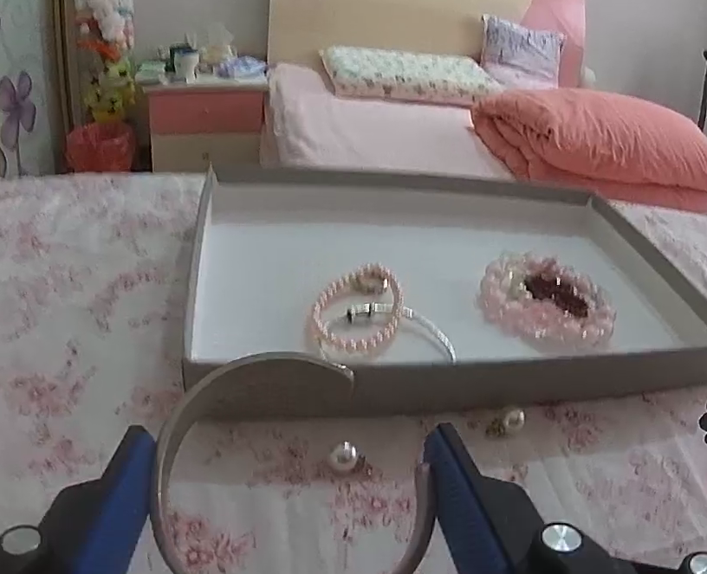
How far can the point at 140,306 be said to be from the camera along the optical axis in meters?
0.285

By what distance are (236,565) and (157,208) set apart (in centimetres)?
29.3

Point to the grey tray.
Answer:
[432,390]

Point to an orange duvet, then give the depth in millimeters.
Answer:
(597, 142), 1223 millimeters

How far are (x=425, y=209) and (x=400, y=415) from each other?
215 mm

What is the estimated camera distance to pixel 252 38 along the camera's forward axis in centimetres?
208.2

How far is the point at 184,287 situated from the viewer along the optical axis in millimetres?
307

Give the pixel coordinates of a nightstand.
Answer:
[203,116]

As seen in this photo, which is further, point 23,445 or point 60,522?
point 23,445

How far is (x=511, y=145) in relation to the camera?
1488 millimetres

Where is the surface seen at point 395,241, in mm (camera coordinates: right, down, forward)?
(30, -32, 376)

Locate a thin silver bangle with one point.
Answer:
(428, 330)

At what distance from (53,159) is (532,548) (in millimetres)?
2295

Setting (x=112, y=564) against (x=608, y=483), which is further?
(x=608, y=483)

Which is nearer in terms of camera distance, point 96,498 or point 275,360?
point 96,498

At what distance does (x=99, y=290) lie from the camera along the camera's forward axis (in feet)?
0.958

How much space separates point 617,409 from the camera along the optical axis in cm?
26.3

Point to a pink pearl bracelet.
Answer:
(355, 311)

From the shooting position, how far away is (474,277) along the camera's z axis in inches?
13.82

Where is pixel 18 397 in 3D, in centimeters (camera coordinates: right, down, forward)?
(-15.9, 5.3, 21.5)

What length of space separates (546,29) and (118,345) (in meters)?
2.542

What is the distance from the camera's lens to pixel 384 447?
22.8 cm
